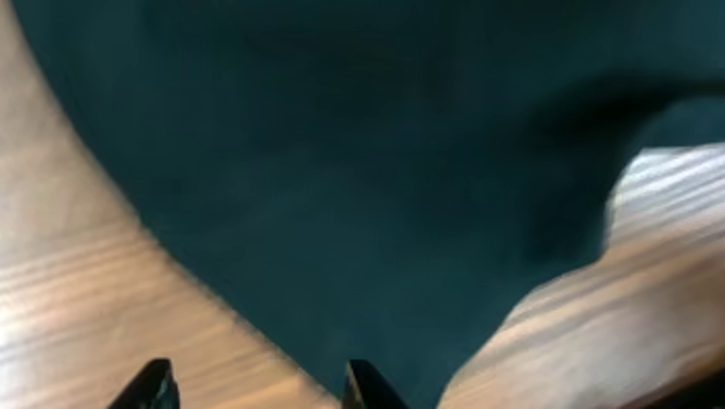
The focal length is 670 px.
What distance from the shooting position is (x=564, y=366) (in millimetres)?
375

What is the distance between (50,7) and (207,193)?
84 mm

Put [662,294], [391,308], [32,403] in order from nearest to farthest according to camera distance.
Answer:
[32,403] < [391,308] < [662,294]

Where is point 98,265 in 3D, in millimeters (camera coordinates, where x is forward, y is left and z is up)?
(231, 94, -22)

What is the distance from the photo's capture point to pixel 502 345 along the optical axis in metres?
0.347

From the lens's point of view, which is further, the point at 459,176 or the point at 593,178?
the point at 593,178

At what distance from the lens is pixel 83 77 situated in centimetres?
20.0

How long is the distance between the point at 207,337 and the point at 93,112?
10.5 centimetres

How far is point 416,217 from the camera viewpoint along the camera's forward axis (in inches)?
11.23

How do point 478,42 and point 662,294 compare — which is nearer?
point 478,42

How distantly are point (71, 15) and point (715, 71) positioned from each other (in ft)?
0.926

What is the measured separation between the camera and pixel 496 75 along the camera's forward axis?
27.2cm

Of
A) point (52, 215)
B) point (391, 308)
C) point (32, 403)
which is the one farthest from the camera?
point (391, 308)

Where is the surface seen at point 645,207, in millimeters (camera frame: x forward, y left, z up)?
(348, -135, -1)

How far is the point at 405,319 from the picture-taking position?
1.009 ft

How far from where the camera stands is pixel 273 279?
26.8cm

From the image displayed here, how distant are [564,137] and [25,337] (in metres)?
0.233

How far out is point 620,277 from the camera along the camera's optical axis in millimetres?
363

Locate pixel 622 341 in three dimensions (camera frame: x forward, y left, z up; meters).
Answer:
(0.388, -0.137, -0.073)

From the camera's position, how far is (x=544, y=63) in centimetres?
28.0

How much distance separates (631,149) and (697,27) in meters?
0.059

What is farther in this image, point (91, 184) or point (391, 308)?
point (391, 308)
